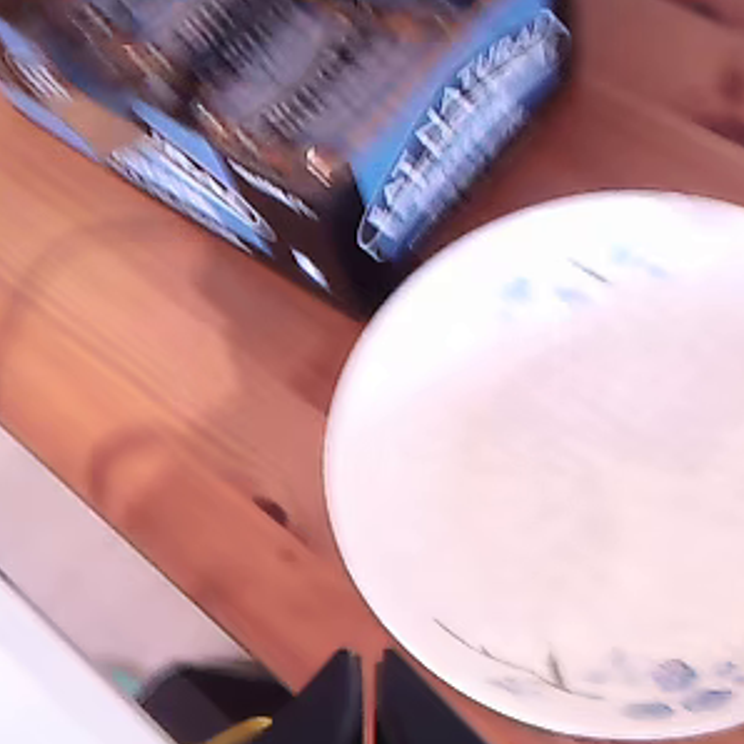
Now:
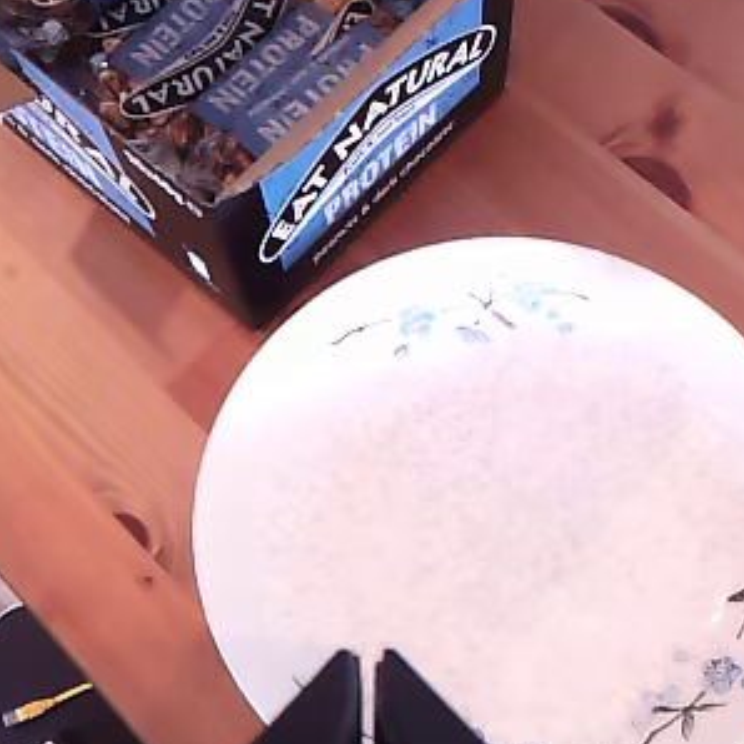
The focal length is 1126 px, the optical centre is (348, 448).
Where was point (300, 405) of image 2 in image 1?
[413, 375]
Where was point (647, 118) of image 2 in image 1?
[718, 84]
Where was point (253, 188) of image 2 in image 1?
[346, 173]
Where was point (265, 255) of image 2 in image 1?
[363, 241]
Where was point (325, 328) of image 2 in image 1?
[426, 302]
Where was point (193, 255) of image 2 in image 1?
[299, 255]
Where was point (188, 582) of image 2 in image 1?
[327, 551]
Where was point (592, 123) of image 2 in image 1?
[667, 98]
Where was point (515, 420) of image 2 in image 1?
[619, 366]
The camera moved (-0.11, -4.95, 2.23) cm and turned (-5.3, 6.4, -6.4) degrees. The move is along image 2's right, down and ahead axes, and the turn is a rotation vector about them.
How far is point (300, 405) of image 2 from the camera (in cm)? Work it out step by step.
In image 1: (413, 375)
Lens distortion: small
Without the rotation = (413, 375) rotated by (5.3, -6.4, 6.4) degrees = (301, 270)
Disparity in y = 270 − 405 = -135 px
Pixels from centre = 270 − 448 = -178 px
Depth = (focal length × move down − pixels from centre × move ahead) ÷ disparity = (1126 × (-4.95) − (-178) × 2.23) ÷ (-135) = (-5573.7 − (-396.94)) ÷ (-135) = -5176.76 ÷ (-135) = 38.3 cm
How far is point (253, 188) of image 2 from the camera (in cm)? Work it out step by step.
In image 1: (346, 173)
Lens distortion: small
Without the rotation = (346, 173) rotated by (5.3, -6.4, 6.4) degrees = (256, 53)
Disparity in y = 53 − 188 = -135 px
Pixels from centre = 53 − 448 = -395 px
Depth = (focal length × move down − pixels from centre × move ahead) ÷ disparity = (1126 × (-4.95) − (-395) × 2.23) ÷ (-135) = (-5573.7 − (-880.85)) ÷ (-135) = -4692.85 ÷ (-135) = 34.8 cm
